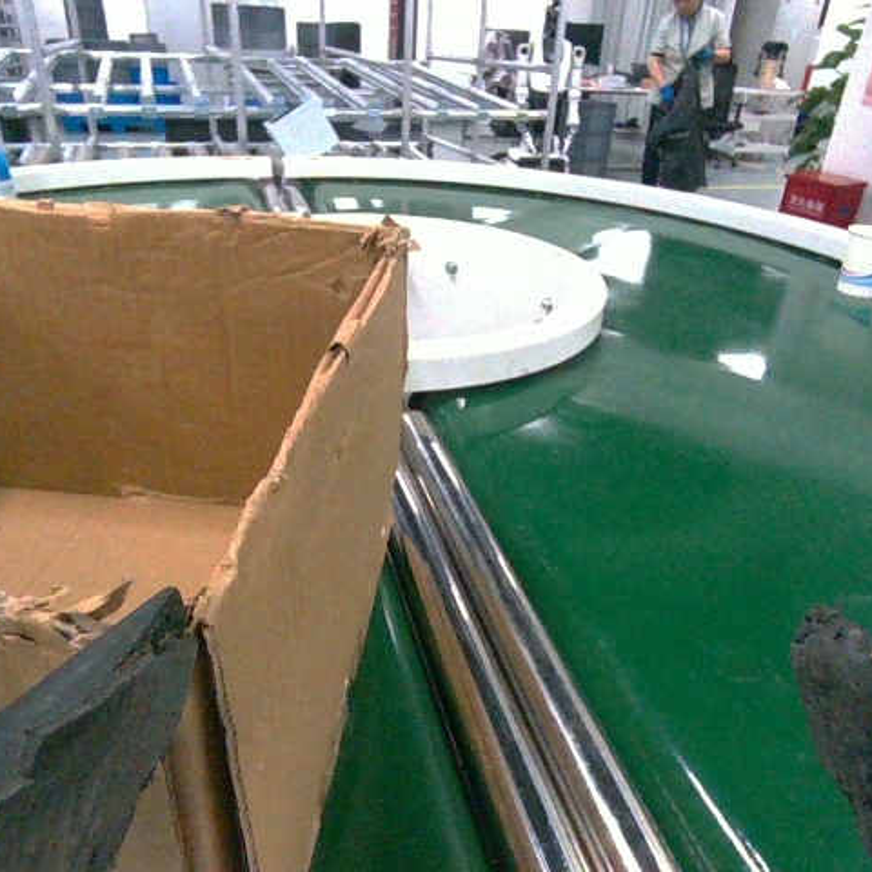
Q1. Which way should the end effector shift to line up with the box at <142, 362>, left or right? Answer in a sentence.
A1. In this image, the box at <142, 362> sits on the gripper's left.

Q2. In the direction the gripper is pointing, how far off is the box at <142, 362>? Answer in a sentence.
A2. Only counting the approach direction, the box at <142, 362> is forward of the fingertip plane by 329 mm.

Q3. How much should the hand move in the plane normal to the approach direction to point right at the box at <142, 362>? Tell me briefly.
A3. It's 186 mm to the left and 105 mm down.

